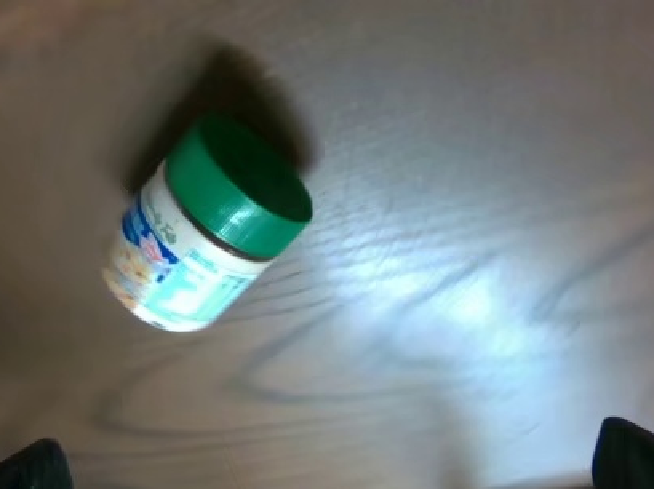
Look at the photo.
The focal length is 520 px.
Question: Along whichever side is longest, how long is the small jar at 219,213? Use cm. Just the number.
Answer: 9.9

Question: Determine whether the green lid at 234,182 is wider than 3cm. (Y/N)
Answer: Y

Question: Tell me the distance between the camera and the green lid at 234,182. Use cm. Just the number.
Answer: 20.8

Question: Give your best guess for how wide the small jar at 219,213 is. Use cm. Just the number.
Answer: 6.2

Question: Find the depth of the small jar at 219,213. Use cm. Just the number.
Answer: 21.1

